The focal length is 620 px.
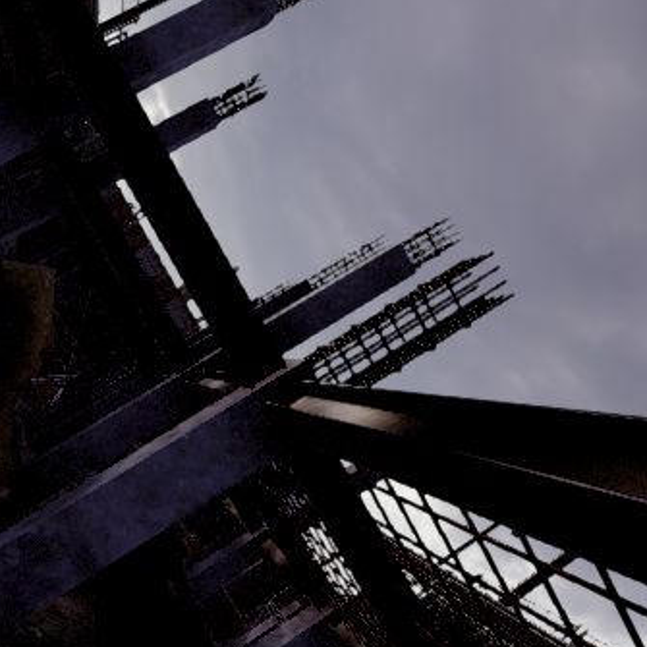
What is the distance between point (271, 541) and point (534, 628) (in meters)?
6.08

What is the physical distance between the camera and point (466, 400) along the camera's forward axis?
3.06m

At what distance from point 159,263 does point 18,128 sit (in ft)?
107

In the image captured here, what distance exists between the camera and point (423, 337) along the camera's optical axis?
6429 mm

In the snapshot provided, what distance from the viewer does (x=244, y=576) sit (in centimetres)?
2501

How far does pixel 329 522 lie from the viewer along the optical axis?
18.3 feet

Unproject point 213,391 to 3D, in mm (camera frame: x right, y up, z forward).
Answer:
(-1415, -879, 7561)

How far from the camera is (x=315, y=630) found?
10496mm

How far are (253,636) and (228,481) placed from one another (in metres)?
17.8

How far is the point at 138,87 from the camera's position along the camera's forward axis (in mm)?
10343

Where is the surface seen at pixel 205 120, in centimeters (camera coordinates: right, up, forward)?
(-300, 482, 1542)

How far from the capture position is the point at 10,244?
31.8 metres

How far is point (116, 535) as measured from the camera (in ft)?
15.6

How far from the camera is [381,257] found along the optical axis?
11.3m

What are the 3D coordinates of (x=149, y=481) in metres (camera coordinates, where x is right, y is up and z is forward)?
(-1.47, -1.34, 4.88)

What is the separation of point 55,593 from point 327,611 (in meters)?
7.19
